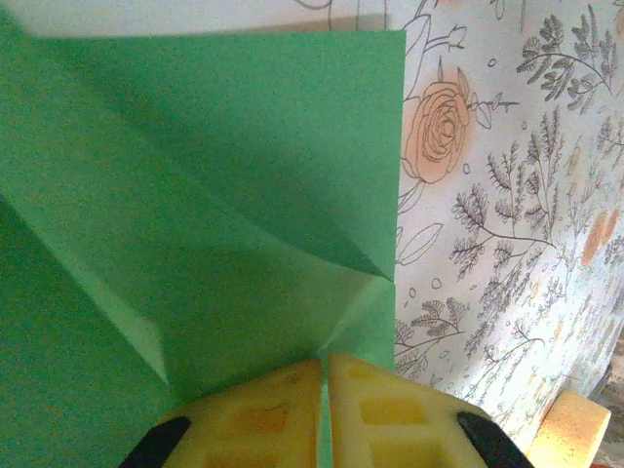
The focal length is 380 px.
[request] In this picture, how far from the camera is the sheet at (214, 194)? Reply in plain English.
[reply] The photo places the sheet at (214, 194) at a depth of 0.063 m.
[request] Answer this for the image: the point at (291, 370) closer to the camera than the point at (125, 331)?
[reply] nope
[request] camera to the point at (535, 292) distance pls
Reply in plain English.
[reply] The point at (535, 292) appears at a camera distance of 0.200 m.
